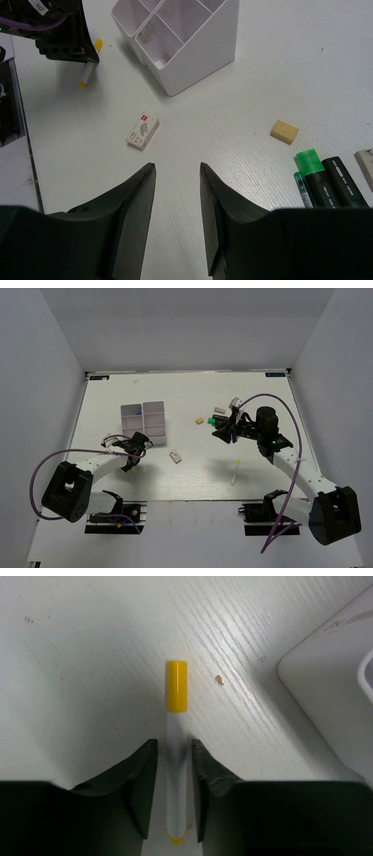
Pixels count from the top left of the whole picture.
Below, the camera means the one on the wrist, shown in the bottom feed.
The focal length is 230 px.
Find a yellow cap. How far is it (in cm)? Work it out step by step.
Location: (176, 693)
Edge pixels: (176, 660), (176, 712)
Apparent span = 712 - 660 = 52 px
Actual span ~ 3.1 cm
Distance from the camera = focal length * actual span / apparent span = 230 * 3.1 / 52 = 13.7 cm
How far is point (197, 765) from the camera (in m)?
0.10
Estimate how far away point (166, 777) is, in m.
0.15
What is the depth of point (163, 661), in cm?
14.0
